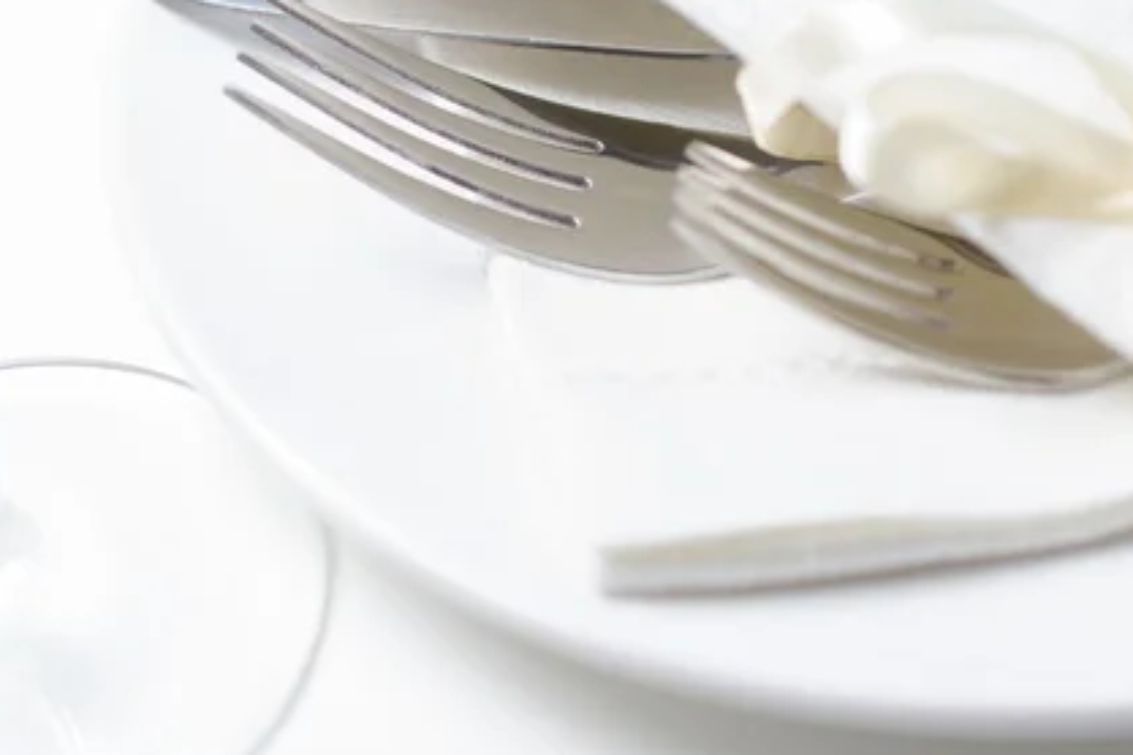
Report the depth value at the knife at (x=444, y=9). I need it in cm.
About 43.9cm.
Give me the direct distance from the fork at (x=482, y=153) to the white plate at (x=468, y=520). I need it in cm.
About 6.3cm.
